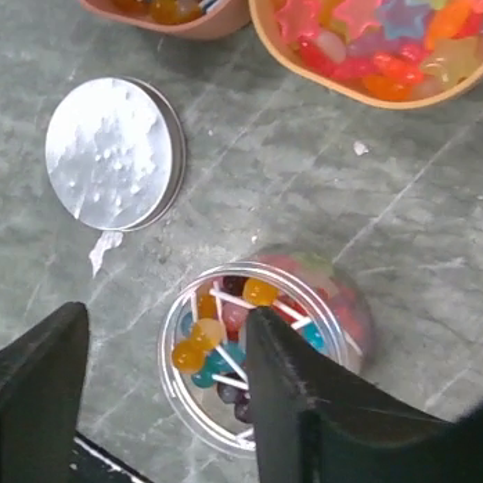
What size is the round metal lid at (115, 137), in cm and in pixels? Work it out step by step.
Real size ≈ 8.1 cm
Edges: (115, 78), (115, 230)
Size in pixels = 230 - 78 = 152 px
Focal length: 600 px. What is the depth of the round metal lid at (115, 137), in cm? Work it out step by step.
Distance from the camera = focal length · real size / size in pixels = 600 · 8.1 / 152 = 32.0 cm
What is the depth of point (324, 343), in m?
0.234
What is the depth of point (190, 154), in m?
0.315
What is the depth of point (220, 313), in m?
0.263
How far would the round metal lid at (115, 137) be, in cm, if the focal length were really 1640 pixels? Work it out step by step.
Distance from the camera = focal length · real size / size in pixels = 1640 · 8.1 / 152 = 87.4 cm
